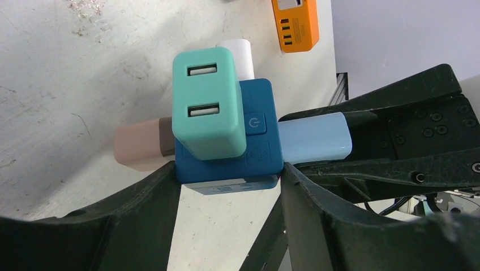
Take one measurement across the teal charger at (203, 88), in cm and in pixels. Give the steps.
Physical size ~ 5.1 cm
Opposite edges: (200, 50), (211, 159)
Size in pixels = sqrt((211 - 200)**2 + (159 - 50)**2) = 110 px
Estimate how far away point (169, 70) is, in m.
0.21
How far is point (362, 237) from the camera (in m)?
0.05
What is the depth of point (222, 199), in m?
0.30
